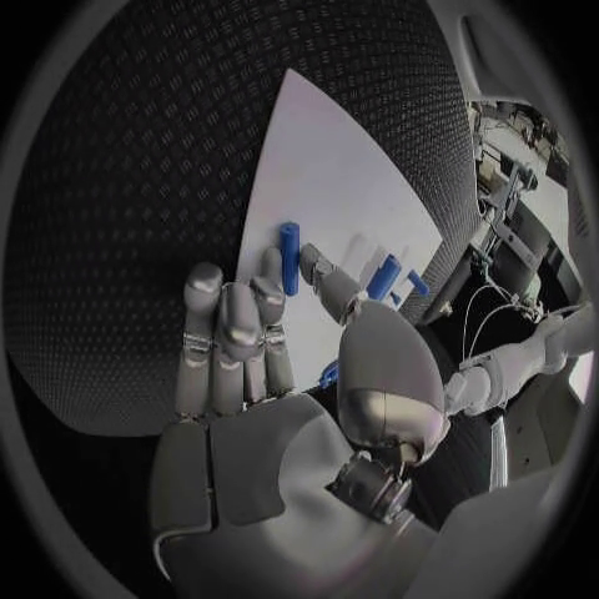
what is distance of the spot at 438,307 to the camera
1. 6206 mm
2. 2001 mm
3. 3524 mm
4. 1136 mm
4

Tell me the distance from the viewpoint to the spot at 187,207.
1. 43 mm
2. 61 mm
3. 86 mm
3

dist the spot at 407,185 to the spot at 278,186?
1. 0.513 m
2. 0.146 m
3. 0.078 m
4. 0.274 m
2

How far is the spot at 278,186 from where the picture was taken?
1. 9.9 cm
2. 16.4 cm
1

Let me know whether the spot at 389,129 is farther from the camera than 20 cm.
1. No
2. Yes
1

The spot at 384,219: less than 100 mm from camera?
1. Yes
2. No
2

